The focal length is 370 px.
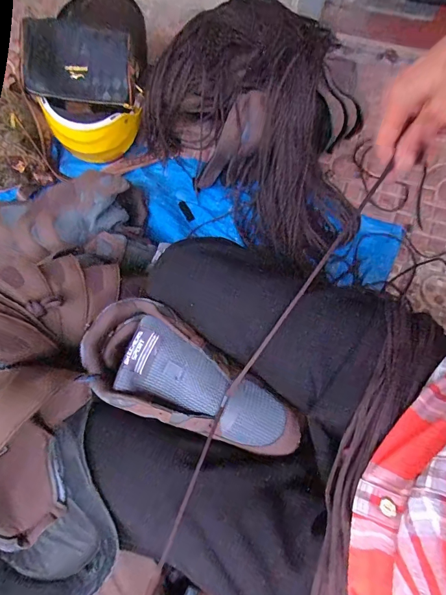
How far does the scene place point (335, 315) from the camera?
37.3 centimetres

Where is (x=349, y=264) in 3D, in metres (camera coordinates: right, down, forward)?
(0.278, -0.073, 0.808)

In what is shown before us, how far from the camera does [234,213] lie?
83.3 centimetres

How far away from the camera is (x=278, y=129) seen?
0.76 metres

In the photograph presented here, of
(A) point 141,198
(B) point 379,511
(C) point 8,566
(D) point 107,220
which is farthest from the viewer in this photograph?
(A) point 141,198

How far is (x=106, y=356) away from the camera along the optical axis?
1.271 feet

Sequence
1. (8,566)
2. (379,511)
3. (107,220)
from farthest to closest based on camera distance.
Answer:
(107,220)
(8,566)
(379,511)

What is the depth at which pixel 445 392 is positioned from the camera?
308mm

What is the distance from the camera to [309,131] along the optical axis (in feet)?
2.49

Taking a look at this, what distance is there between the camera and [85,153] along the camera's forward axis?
84.1 centimetres

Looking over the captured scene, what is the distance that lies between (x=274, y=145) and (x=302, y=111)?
0.08m

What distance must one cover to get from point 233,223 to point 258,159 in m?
0.14

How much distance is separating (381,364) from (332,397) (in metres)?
0.06

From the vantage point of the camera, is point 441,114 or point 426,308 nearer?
point 441,114

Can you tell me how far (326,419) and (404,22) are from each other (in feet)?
4.12

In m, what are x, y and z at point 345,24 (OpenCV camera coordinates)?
(0.379, -0.841, 1.135)

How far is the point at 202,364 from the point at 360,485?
6.65 inches

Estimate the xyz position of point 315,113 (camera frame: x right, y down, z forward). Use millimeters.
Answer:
(186, -371, 742)

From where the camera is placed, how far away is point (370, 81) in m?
1.06

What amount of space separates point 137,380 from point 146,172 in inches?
25.87

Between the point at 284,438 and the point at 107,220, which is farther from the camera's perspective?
the point at 107,220

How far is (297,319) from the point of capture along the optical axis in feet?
1.27

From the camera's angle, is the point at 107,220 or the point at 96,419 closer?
the point at 96,419
